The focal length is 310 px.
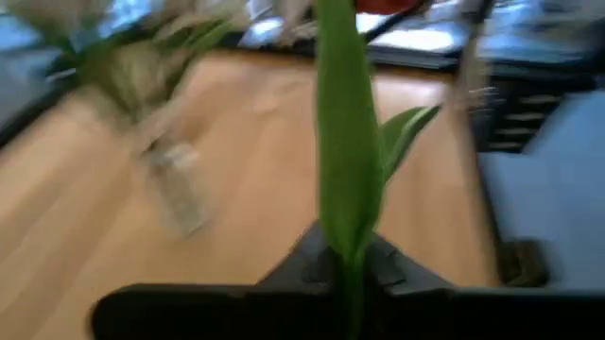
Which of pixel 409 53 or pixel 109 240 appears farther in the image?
pixel 409 53

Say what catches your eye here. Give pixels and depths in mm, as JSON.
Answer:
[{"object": "green stem", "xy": [345, 142], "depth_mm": 85}]

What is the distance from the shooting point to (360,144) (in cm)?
8.4

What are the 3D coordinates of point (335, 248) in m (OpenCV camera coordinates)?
(0.008, 0.019, 0.078)

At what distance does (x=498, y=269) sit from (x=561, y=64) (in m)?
0.502

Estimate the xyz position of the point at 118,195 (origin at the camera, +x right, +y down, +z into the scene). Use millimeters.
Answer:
(-258, 30, 419)

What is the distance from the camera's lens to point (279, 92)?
22.98 inches

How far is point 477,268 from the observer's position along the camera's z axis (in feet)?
1.183

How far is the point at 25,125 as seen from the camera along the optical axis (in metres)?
0.496

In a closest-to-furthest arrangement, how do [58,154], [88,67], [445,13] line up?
[88,67]
[58,154]
[445,13]

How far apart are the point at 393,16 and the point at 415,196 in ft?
1.263

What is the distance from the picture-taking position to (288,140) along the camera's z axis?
49.8cm

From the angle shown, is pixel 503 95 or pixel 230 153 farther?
pixel 503 95

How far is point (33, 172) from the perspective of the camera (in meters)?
0.441

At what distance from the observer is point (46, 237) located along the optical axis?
1.230 feet

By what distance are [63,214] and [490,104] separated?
76.3 centimetres

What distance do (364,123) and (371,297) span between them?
44mm

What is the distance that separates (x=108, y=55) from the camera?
0.727 feet
